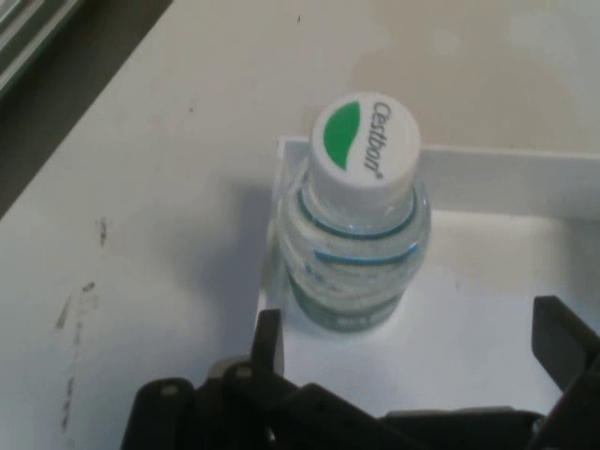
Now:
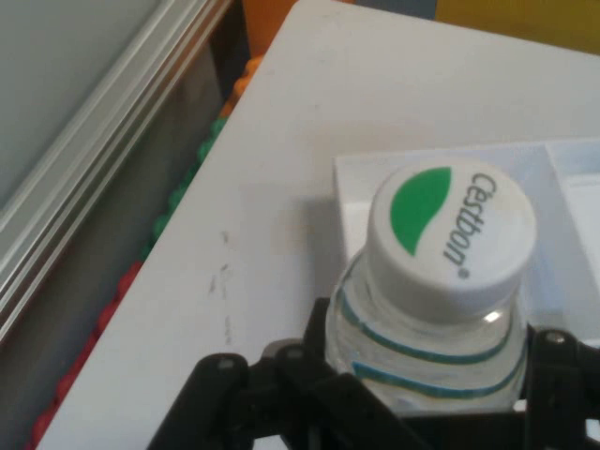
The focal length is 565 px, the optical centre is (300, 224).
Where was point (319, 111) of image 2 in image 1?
[309, 34]
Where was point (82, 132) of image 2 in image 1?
out of view
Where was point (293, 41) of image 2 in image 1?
out of view
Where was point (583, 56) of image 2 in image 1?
out of view
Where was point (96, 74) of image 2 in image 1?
out of view
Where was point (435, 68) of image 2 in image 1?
out of view
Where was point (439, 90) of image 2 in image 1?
[512, 22]
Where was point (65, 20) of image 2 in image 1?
out of view
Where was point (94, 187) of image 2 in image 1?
out of view
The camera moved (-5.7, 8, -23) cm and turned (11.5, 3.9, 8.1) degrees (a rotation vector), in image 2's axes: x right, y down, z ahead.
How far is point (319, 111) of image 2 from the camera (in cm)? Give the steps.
Match in image 1: (309, 34)
Lens distortion: small
Corrected for the turn = (309, 34) rotated by (-11.5, -3.9, -8.1) degrees = (253, 156)
Parallax in x = 253 - 319 = -66 px
Pixels from centre = 253 - 300 = -47 px
Depth = (focal length × move right - pixels from centre × move ahead) / parallax = (565 × (-5.7) - (-47) × (-23)) / (-66) = (-3220.5 - 1081) / (-66) = -4301.5 / (-66) = 65.2 cm
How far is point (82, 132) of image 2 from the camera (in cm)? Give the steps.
Match in image 1: out of view, so can't triangulate
Depth by eye ≈ 62.7 cm
